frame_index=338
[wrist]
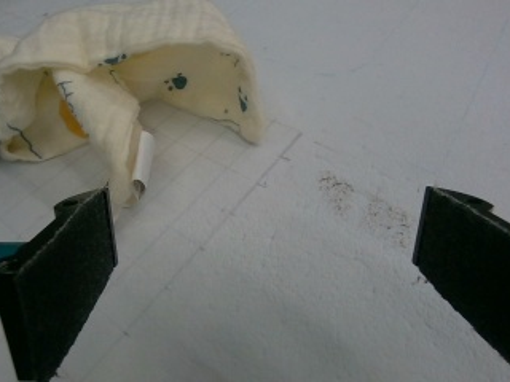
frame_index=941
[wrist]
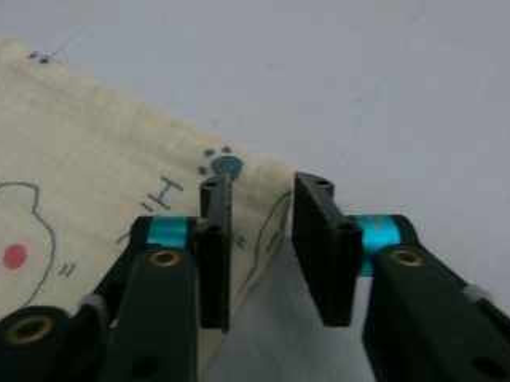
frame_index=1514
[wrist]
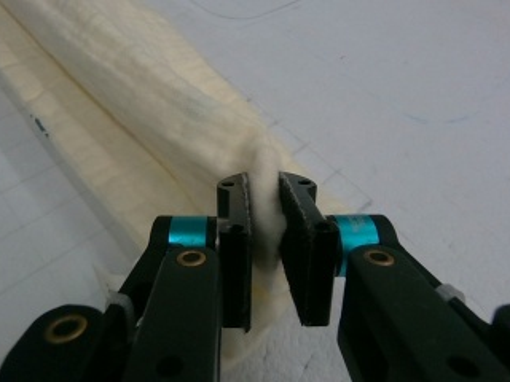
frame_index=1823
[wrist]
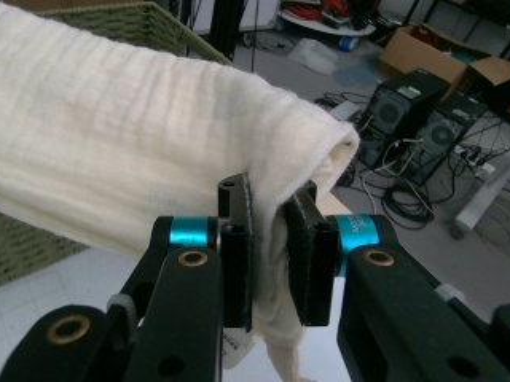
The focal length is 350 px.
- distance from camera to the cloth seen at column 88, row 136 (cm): 14
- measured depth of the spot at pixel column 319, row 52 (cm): 242
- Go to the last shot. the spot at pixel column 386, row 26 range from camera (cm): 275
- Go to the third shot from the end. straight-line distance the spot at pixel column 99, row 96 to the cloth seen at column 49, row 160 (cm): 3
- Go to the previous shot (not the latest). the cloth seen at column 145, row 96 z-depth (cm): 13
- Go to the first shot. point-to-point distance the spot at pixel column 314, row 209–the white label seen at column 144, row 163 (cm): 9
